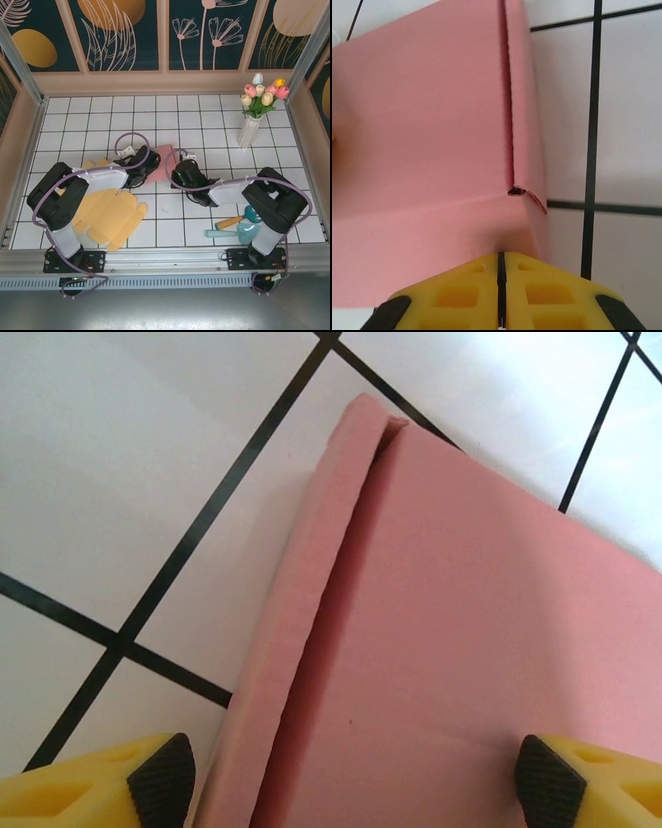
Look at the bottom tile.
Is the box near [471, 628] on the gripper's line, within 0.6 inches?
nope
